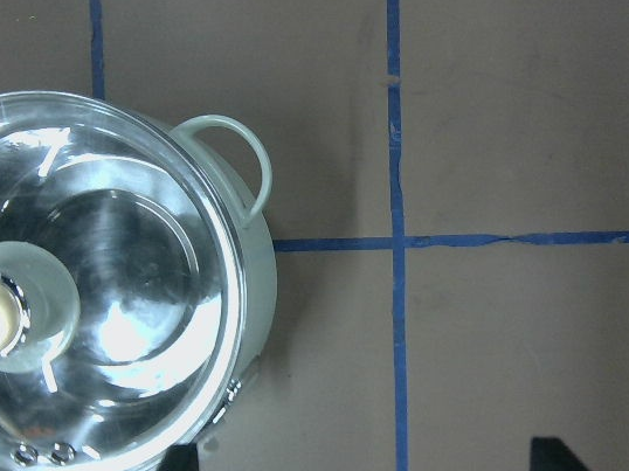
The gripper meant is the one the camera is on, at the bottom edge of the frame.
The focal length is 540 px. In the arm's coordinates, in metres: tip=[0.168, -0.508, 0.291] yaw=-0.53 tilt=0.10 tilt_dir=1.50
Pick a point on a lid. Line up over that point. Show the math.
Lid: pixel (67, 174)
Spot straight below the gripper: (352, 326)
Gap right in the image ≈ -0.204 m
Gap up in the image ≈ 0.119 m
Image right, in the arm's axes = (cos(yaw), sin(yaw)) = (cos(-0.53), sin(-0.53)) = (0.863, -0.506)
Image up, in the arm's axes = (-sin(yaw), cos(yaw)) = (0.506, 0.863)
Move = gap right × image right + gap up × image up = -0.204 × (0.863, -0.506) + 0.119 × (0.506, 0.863) = (-0.116, 0.206) m
Target = tip + move = (0.168, -0.508) + (-0.116, 0.206) = (0.052, -0.302) m
Length of the move = √((-0.116)² + 0.206²) = 0.236 m
Lined up to begin with (within 0.02 m)? 0.236 ≥ 0.02, so no
